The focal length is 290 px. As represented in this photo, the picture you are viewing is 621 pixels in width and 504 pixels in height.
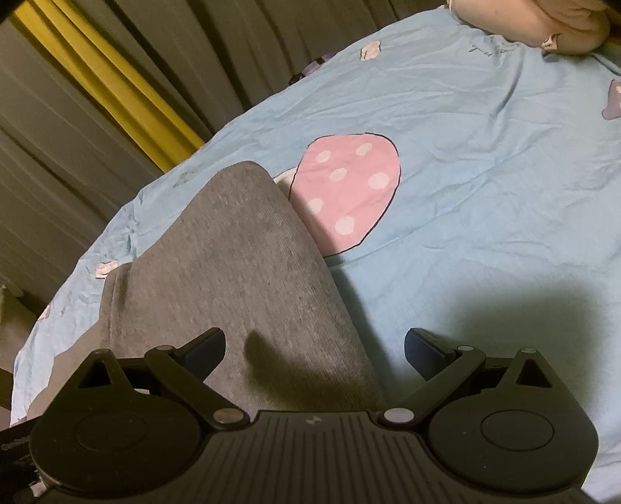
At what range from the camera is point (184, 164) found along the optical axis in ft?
1.46

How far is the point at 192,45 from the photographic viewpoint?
29.00 inches

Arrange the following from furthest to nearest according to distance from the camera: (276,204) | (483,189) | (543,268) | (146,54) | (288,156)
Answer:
(146,54) > (288,156) > (276,204) > (483,189) > (543,268)

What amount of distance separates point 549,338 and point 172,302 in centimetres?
25.3

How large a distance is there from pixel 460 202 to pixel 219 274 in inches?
6.64

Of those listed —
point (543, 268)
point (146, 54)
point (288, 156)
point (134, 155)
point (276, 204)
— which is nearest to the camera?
point (543, 268)

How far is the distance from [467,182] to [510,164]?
36mm

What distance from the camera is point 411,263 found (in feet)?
0.53

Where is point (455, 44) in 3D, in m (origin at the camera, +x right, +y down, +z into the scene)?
(0.173, -0.280, 0.252)

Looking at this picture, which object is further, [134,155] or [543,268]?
[134,155]

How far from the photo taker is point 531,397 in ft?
0.17

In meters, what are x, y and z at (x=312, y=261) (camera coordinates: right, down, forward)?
(-0.003, -0.004, 0.170)

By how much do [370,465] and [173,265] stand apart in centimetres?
22.5

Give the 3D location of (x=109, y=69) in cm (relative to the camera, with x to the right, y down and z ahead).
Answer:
(-71.8, -68.6, 62.9)

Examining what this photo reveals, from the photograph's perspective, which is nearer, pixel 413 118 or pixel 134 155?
pixel 413 118

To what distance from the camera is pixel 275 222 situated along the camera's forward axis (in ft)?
0.61

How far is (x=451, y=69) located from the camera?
23.2 centimetres

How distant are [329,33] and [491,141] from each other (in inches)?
40.53

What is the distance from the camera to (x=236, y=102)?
0.95 metres

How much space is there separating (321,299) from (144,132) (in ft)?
3.57

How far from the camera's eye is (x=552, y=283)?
109 mm

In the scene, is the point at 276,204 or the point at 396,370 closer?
the point at 396,370

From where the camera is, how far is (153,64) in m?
0.72
